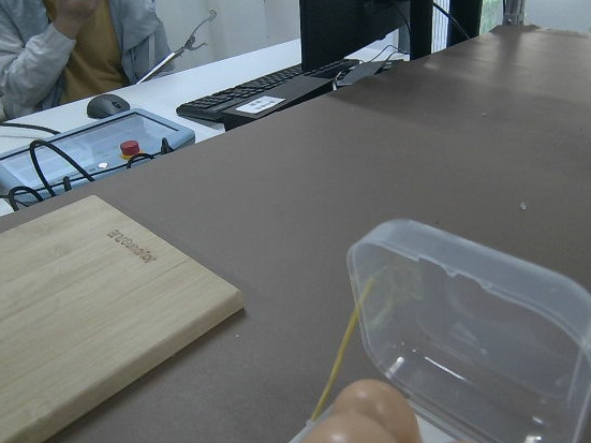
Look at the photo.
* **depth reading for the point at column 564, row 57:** 85.0 cm
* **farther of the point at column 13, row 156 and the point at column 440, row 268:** the point at column 13, row 156
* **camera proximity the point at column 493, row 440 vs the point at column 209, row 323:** the point at column 493, row 440
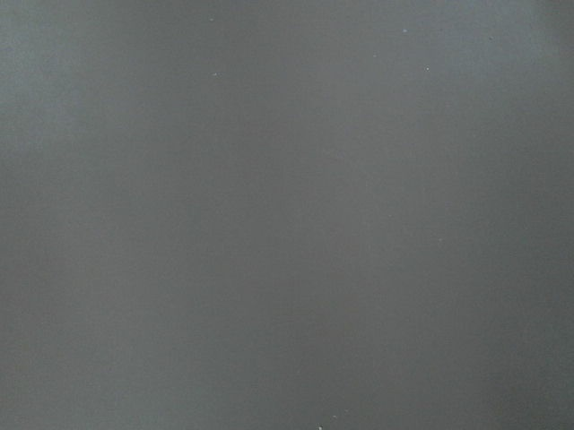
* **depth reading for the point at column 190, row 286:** 36.2 cm
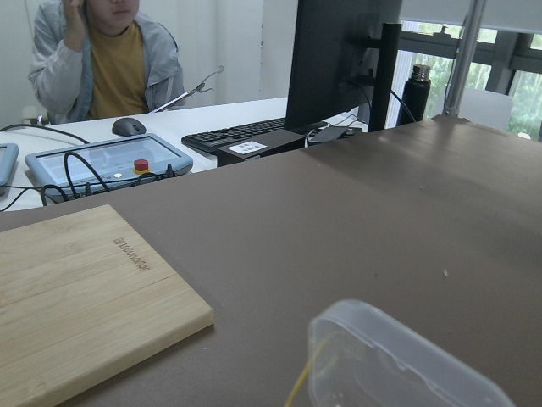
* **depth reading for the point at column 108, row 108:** 142.9 cm
